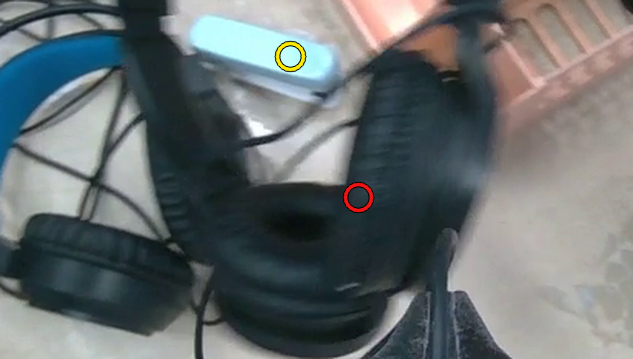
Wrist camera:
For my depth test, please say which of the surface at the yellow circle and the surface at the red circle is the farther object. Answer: The surface at the yellow circle.
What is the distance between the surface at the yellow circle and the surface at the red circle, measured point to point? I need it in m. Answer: Roughly 0.304 m.
